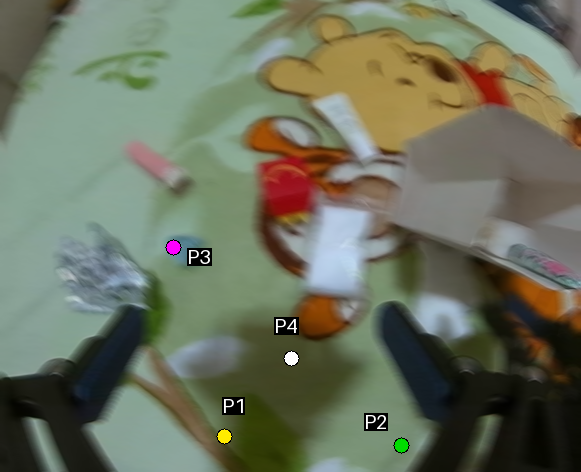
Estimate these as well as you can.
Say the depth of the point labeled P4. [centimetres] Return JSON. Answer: {"value_cm": 28.4}
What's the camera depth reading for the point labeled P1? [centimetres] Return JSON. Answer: {"value_cm": 25.7}
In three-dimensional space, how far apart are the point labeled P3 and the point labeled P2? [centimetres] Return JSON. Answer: {"value_cm": 36.2}
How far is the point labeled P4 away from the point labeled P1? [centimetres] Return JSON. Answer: {"value_cm": 12.4}
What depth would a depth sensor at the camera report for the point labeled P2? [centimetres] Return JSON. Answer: {"value_cm": 25.7}
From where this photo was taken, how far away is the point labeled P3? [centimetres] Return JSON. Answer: {"value_cm": 28.8}
